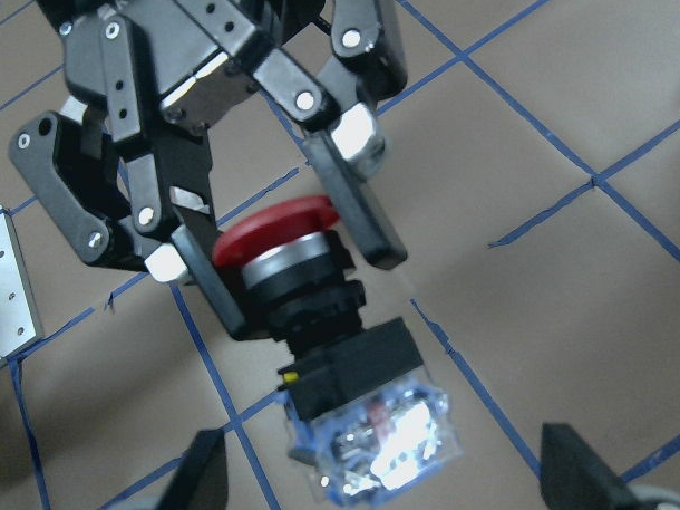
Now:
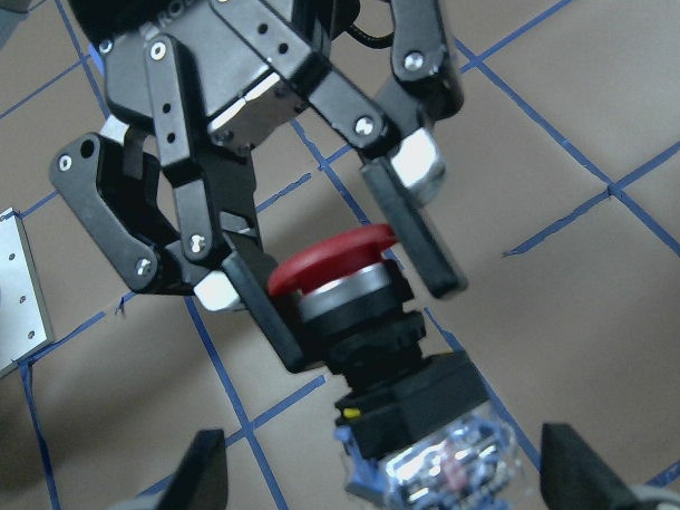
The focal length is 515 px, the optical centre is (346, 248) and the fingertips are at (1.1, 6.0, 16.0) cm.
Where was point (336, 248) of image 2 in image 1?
[276, 216]
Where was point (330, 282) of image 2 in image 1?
[270, 250]
